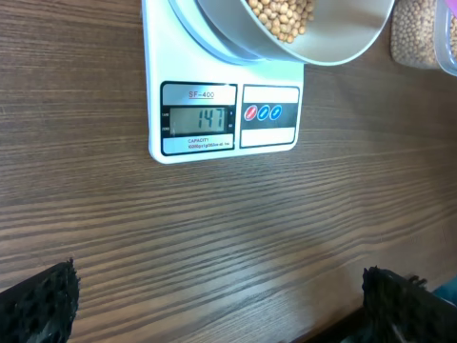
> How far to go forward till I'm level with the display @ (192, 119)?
16.4 cm.
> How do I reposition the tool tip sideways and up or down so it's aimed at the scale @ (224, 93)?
Left 0.3 cm, then up 1.9 cm.
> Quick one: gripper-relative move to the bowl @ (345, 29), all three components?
Right 9.0 cm, then up 6.7 cm, then forward 18.9 cm.
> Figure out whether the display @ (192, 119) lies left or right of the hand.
Left.
